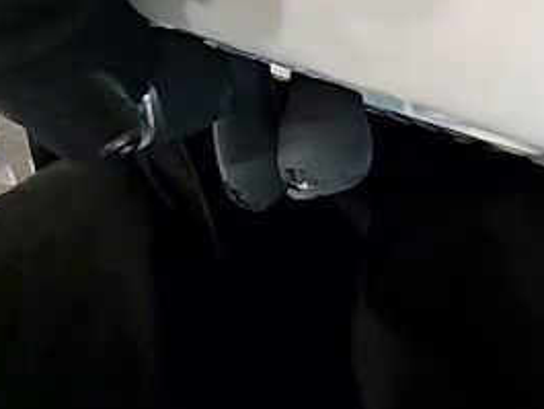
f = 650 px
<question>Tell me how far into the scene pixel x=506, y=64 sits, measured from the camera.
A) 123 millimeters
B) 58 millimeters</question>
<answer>B</answer>
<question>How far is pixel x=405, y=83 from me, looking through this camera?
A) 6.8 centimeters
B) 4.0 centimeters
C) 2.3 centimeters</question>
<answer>A</answer>
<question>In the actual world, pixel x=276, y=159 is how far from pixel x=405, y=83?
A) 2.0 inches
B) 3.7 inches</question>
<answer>A</answer>
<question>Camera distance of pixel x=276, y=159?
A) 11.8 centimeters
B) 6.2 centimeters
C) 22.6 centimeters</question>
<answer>A</answer>
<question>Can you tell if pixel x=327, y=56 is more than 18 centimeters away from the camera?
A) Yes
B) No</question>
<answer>B</answer>
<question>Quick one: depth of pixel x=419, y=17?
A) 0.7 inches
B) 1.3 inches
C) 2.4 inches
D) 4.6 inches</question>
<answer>C</answer>
